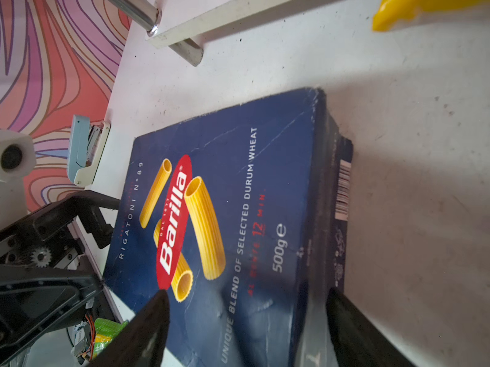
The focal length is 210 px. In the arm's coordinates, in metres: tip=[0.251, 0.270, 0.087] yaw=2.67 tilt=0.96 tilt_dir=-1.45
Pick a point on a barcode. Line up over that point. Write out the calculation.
Barcode: at (342, 190)
Spot straight below the gripper: (242, 299)
Error right in the picture ≈ 0.038 m
Error up in the picture ≈ 0.052 m
Picture right, in the arm's axes = (cos(yaw), sin(yaw)) = (cos(2.67), sin(2.67)) = (-0.891, 0.454)
Picture up, in the arm's axes = (-sin(yaw), cos(yaw)) = (-0.454, -0.891)
Move = error right * picture right + error up * picture up = 0.038 * (-0.891, 0.454) + 0.052 * (-0.454, -0.891) = (-0.057, -0.029) m
Goal = tip + move = (0.251, 0.270) + (-0.057, -0.029) = (0.194, 0.241) m
Length of the move = sqrt((-0.057)^2 + (-0.029)^2) = 0.064 m
Lined up before moving (within 0.02 m)? 0.064 >= 0.02, so no
